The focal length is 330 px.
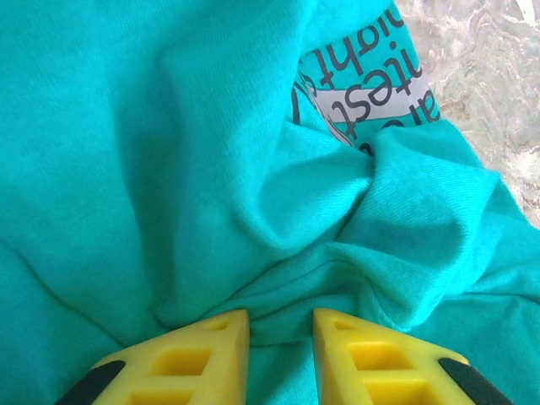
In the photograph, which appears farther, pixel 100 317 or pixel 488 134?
pixel 488 134

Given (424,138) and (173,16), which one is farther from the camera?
(424,138)

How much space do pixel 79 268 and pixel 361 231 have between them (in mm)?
73

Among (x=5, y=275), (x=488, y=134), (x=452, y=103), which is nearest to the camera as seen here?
(x=5, y=275)

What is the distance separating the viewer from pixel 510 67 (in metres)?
0.23

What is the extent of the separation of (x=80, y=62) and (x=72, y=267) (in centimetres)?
4.5

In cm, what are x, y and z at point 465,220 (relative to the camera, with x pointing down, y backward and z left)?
(0.5, -9.1, -5.3)

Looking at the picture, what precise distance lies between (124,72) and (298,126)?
4.7 cm

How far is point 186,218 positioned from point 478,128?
0.19 m

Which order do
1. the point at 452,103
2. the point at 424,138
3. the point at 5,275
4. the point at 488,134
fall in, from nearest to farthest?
the point at 5,275 → the point at 424,138 → the point at 452,103 → the point at 488,134

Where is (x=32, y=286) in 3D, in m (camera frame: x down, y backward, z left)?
(0.018, -0.070, 0.052)

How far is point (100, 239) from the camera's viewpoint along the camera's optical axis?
0.244 feet

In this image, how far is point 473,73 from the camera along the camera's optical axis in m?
0.19

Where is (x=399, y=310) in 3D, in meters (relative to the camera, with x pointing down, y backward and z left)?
(0.028, -0.085, -0.032)

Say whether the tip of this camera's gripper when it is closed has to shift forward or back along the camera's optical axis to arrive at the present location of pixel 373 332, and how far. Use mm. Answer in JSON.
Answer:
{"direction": "back", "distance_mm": 20}

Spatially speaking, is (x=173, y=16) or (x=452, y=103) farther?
(x=452, y=103)

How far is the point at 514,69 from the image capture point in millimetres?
229

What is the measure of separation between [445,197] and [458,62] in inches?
5.07

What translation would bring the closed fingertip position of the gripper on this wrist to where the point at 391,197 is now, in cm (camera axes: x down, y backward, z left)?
(-3.7, -0.1, -3.2)

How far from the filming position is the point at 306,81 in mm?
111

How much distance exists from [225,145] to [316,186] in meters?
0.03

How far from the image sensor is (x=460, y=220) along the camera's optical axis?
0.09 m

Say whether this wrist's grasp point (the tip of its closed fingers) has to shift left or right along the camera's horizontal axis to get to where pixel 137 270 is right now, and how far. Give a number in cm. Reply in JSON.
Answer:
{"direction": "left", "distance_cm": 3.4}

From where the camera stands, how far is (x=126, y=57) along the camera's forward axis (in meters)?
0.08

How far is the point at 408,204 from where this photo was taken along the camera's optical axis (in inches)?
3.69

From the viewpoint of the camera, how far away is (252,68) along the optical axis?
76mm

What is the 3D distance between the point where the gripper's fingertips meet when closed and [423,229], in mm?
49
